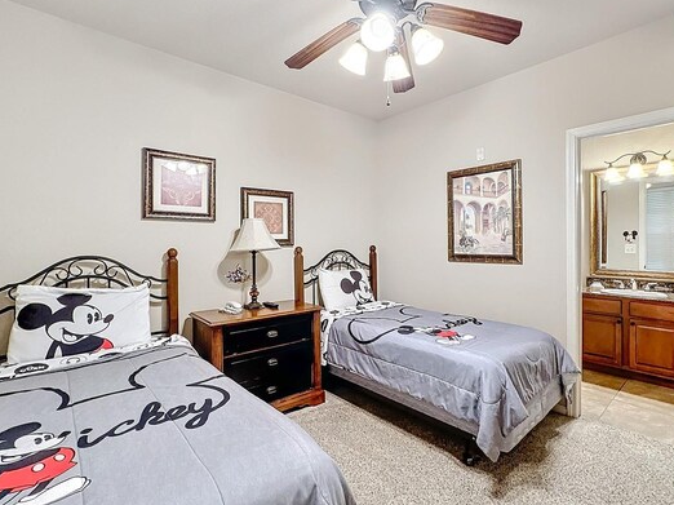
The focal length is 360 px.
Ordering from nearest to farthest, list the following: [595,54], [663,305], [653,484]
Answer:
[653,484]
[595,54]
[663,305]

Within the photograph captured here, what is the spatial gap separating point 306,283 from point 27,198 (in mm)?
2140

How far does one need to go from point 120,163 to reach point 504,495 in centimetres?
312

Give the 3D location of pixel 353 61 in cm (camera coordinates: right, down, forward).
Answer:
(9, -104, 191)

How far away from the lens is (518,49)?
253cm

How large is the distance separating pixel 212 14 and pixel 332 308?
2422mm

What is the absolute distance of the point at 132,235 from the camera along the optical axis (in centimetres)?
266

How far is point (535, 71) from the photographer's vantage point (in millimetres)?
2753

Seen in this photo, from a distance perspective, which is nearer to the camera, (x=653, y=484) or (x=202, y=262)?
(x=653, y=484)

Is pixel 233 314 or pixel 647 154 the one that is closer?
pixel 233 314

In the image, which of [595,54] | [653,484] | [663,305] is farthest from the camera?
[663,305]

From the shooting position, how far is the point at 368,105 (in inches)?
145

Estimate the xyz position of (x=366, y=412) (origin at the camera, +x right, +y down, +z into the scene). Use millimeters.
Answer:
(238, 1238, 2832)

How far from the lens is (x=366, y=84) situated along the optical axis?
318 cm

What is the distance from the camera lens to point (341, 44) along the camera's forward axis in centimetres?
252

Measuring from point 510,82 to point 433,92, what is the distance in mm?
697

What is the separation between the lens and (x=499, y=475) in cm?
202

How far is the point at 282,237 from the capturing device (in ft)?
11.3

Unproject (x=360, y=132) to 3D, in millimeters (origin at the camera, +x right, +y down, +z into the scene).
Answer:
(286, -1372, 4029)

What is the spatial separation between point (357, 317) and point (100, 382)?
1858 mm

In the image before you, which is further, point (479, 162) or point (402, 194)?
point (402, 194)

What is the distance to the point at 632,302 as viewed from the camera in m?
3.25

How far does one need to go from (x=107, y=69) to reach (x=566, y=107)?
3.32m
